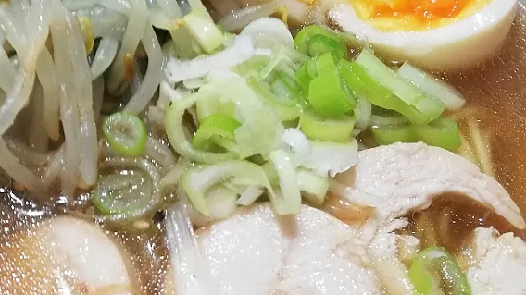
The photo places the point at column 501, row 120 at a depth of 33cm.
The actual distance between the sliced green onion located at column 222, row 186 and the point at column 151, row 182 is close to 2cm.
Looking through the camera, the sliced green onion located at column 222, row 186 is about 30cm away.
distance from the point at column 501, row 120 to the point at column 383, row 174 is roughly 5cm
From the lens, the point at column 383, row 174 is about 30cm away.
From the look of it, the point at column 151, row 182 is 30cm from the camera.
